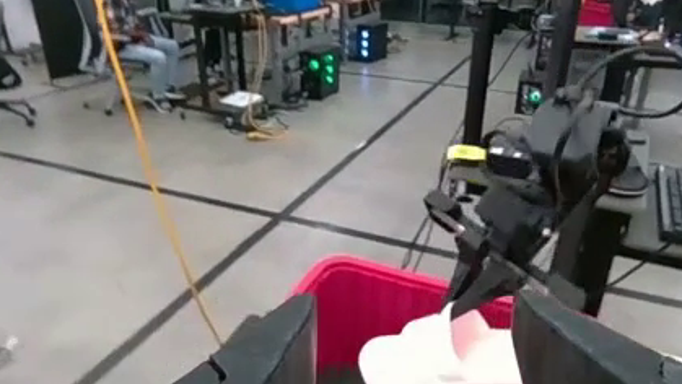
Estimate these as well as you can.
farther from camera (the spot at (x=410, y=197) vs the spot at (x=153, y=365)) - the spot at (x=410, y=197)
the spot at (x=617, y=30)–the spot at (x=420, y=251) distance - 1.98 m
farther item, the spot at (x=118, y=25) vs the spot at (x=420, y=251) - the spot at (x=118, y=25)
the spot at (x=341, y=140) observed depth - 4.27 m
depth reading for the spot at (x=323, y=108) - 5.01 m
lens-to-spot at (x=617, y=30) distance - 3.32 m
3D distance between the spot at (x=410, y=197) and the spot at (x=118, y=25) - 3.19 m
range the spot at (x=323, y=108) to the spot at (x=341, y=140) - 0.84 m
